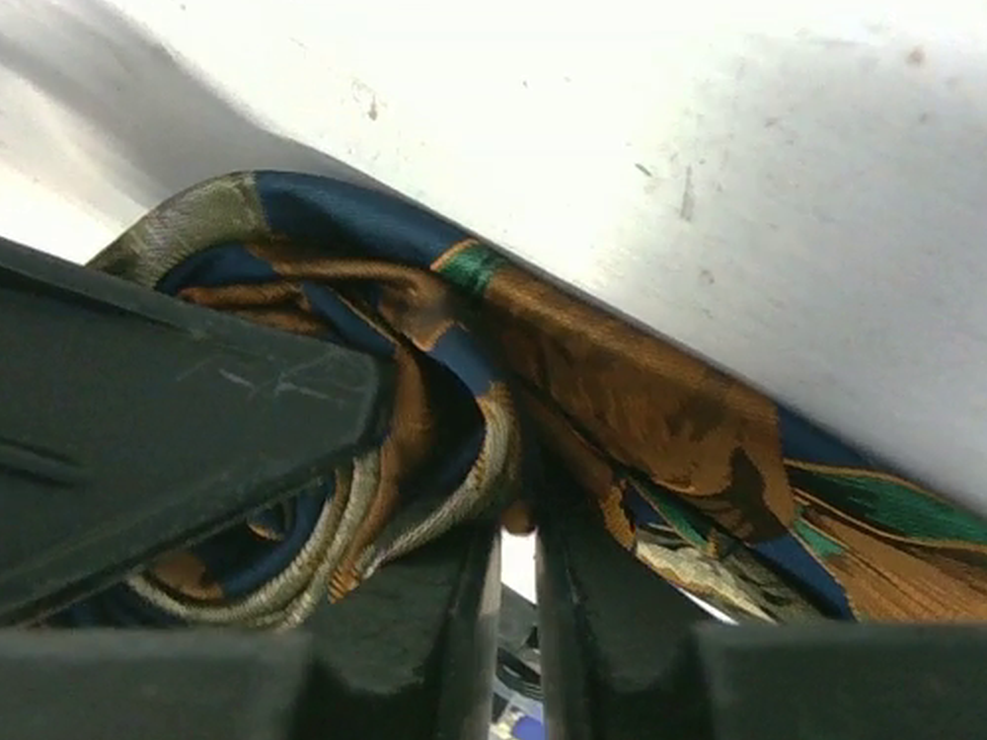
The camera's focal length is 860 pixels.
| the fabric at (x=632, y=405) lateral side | right |
